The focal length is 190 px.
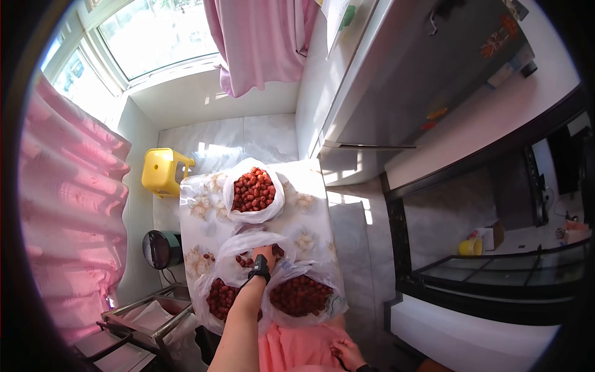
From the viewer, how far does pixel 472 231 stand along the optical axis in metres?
1.37

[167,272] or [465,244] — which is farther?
[465,244]

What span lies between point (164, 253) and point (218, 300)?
1.883 ft

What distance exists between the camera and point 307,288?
1.956ft

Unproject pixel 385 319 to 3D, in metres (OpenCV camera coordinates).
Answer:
(0.592, 1.049, 1.071)

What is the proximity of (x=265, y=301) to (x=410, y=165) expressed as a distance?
40.63 inches

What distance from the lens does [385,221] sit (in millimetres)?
1285

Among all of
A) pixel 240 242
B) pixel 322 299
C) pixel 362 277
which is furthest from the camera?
pixel 362 277

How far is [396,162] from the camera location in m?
1.14

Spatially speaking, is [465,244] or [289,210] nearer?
[289,210]

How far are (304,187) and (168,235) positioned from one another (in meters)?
0.87

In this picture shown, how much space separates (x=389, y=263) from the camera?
47.96 inches

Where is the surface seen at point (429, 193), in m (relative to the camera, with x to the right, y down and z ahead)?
(1.043, 0.098, 1.393)

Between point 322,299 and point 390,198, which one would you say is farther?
point 390,198

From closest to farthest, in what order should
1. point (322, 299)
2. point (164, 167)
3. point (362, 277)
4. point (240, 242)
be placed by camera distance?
point (240, 242), point (322, 299), point (164, 167), point (362, 277)

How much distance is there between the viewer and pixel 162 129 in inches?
46.57

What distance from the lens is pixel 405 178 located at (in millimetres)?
1082

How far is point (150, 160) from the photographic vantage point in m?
0.86

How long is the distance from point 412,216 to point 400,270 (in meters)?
0.44

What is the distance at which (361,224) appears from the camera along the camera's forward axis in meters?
1.26

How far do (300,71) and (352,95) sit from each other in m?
0.43

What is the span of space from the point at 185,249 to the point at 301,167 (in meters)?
0.58

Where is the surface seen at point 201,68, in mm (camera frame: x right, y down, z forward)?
(-614, -653, 818)
